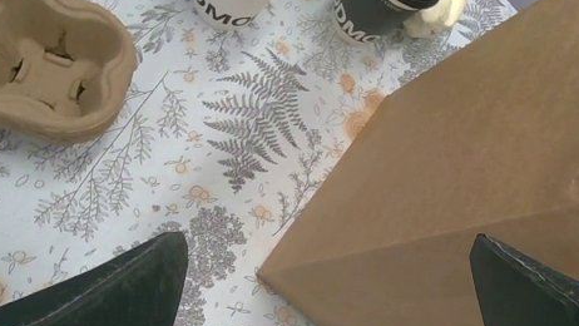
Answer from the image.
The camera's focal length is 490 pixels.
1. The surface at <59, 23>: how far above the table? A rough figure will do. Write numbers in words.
five centimetres
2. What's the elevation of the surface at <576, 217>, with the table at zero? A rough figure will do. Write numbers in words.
thirty-one centimetres
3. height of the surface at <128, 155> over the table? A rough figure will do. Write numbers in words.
zero centimetres
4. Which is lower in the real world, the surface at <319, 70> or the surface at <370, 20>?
the surface at <319, 70>
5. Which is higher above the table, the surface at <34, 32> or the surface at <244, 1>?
the surface at <244, 1>
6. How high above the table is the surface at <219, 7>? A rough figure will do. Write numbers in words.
four centimetres
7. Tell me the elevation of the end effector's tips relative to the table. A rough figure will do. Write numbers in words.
twenty-nine centimetres
